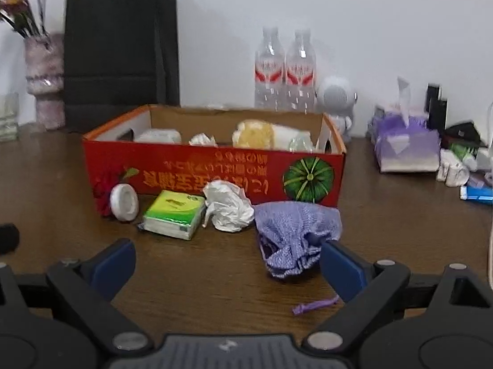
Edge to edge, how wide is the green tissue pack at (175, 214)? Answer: 5.6 centimeters
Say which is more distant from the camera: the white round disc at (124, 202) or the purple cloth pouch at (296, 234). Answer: the white round disc
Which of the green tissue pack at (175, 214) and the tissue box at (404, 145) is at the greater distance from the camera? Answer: the tissue box
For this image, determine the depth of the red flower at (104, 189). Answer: 34.2 centimeters
